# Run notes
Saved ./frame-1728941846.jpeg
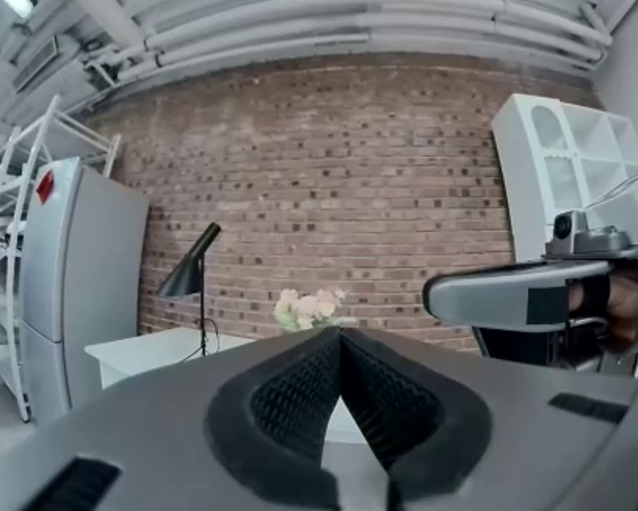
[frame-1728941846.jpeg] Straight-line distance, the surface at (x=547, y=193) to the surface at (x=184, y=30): 220.3 cm.
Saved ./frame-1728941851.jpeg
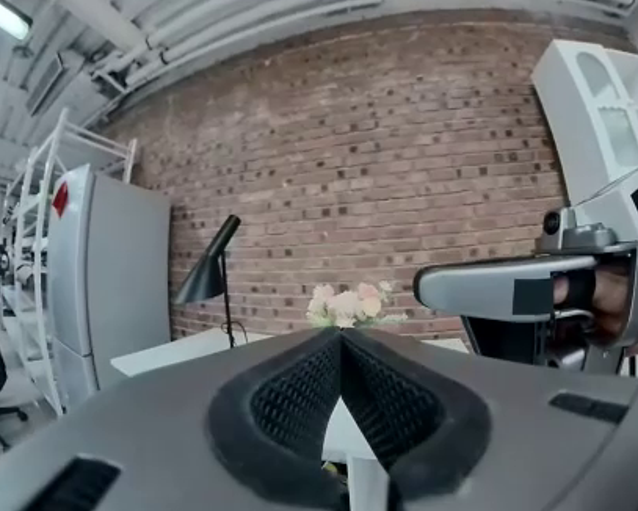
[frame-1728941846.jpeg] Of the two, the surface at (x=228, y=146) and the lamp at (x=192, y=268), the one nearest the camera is the lamp at (x=192, y=268).
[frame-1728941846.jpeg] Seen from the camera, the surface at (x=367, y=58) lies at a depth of 122.4 cm.
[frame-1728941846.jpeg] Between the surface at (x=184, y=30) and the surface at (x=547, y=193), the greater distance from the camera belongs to the surface at (x=184, y=30).
